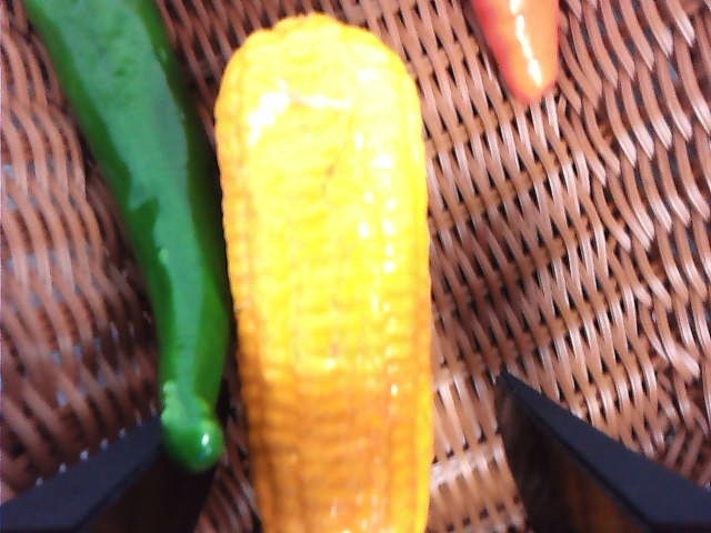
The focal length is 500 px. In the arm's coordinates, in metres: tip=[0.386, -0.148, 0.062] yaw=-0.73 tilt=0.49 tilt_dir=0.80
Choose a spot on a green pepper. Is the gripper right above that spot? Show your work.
Green pepper: pixel (143, 212)
Spot straight below the gripper: (367, 388)
Offset right in the image ~ -0.050 m
Offset up in the image ~ 0.041 m
Image right, in the arm's axes = (cos(yaw), sin(yaw)) = (cos(-0.73), sin(-0.73)) = (0.745, -0.667)
Image up, in the arm's axes = (-sin(yaw), cos(yaw)) = (0.667, 0.745)
Move = offset right * image right + offset up * image up = -0.050 * (0.745, -0.667) + 0.041 * (0.667, 0.745) = (-0.010, 0.064) m
Target = tip + move = (0.386, -0.148) + (-0.010, 0.064) = (0.376, -0.084) m
Distance to move = sqrt((-0.010)**2 + 0.064**2) = 0.065 m
Lined up (within 0.02 m)? 0.065 >= 0.02, so no
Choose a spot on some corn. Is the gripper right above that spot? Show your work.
Corn: pixel (327, 278)
Spot straight below the gripper: (367, 388)
Offset right in the image ~ -0.009 m
Offset up in the image ~ 0.025 m
Image right, in the arm's axes = (cos(yaw), sin(yaw)) = (cos(-0.73), sin(-0.73)) = (0.745, -0.667)
Image up, in the arm's axes = (-sin(yaw), cos(yaw)) = (0.667, 0.745)
Move = offset right * image right + offset up * image up = -0.009 * (0.745, -0.667) + 0.025 * (0.667, 0.745) = (0.010, 0.025) m
Target = tip + move = (0.386, -0.148) + (0.010, 0.025) = (0.396, -0.123) m
Distance to move = sqrt(0.010**2 + 0.025**2) = 0.027 m
Lined up (within 0.02 m)? 0.027 >= 0.02, so no
